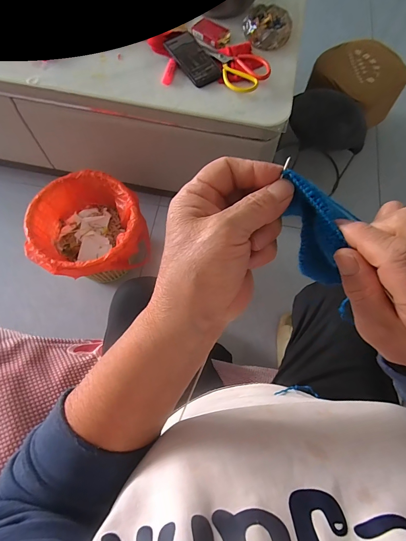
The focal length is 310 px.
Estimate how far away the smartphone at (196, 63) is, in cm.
75.3
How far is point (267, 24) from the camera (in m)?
0.78
